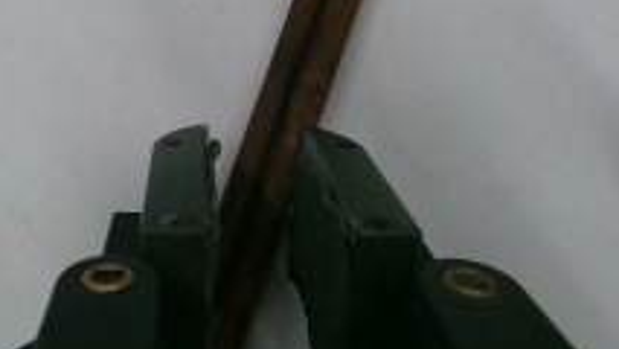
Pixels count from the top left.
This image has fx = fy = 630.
Which is closer: point (466,271), point (97,103)? -> point (466,271)
What's the z-distance of point (4,13) from the camera? No need to be exact. Don't use digits. -> twelve centimetres
What distance separates point (608,175) from the camera? No need to be exact. Don't use digits. -> thirteen centimetres
how far away is point (97,103) from point (608,175)
No need to be exact. Don't use digits. -> nine centimetres
Given 6 centimetres, is point (222,91) nearer the camera than that? (Y/N) -> N
What's the depth of point (204,42) in this frame? No need to be exact. Don't use digits. -> twelve centimetres
If I'm looking through this camera, how far away is point (167,109)? No need to be exact. Don't use digits. -> twelve centimetres
